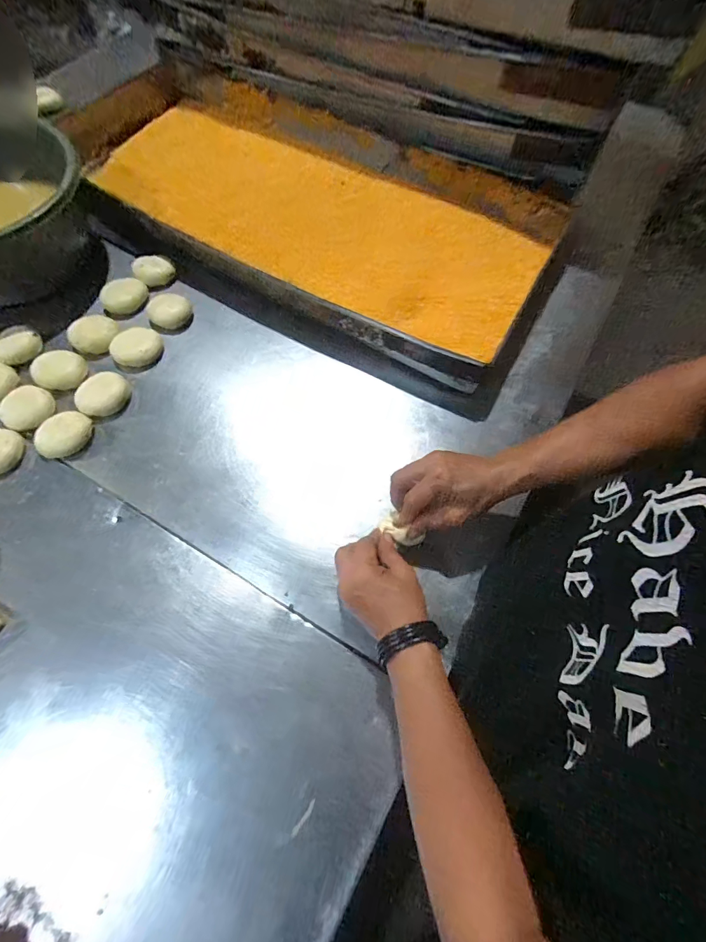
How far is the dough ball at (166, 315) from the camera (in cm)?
57.0
